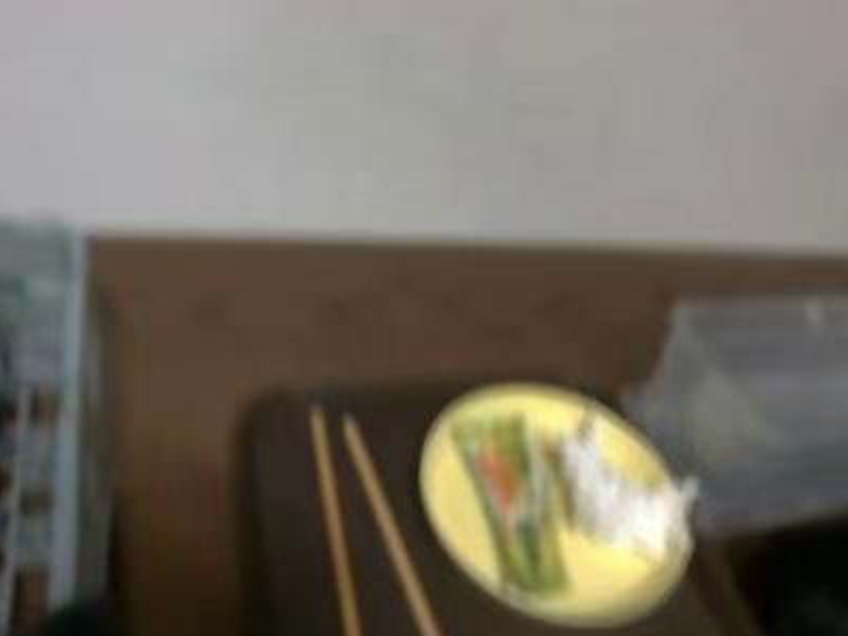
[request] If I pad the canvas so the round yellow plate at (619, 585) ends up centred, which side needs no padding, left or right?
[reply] Left
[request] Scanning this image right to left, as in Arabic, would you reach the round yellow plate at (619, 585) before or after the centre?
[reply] Before
